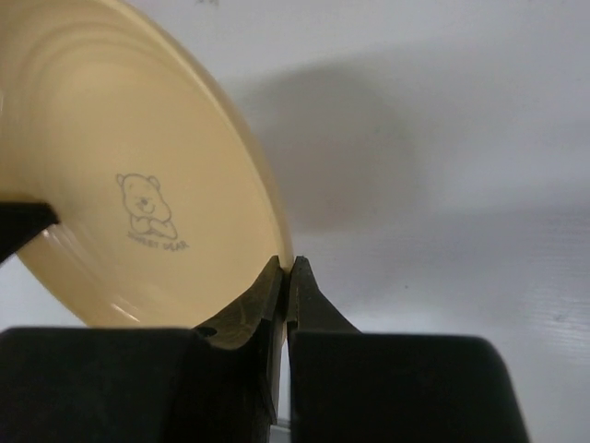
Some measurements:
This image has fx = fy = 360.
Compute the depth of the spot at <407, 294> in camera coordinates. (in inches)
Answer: Roughly 10.9 inches.
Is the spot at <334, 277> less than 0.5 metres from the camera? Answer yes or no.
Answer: Yes.
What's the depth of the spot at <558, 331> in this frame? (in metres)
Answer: Roughly 0.239 metres.
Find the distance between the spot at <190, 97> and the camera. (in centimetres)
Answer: Roughly 14.6 centimetres.
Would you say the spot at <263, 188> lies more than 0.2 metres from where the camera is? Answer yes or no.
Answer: No.
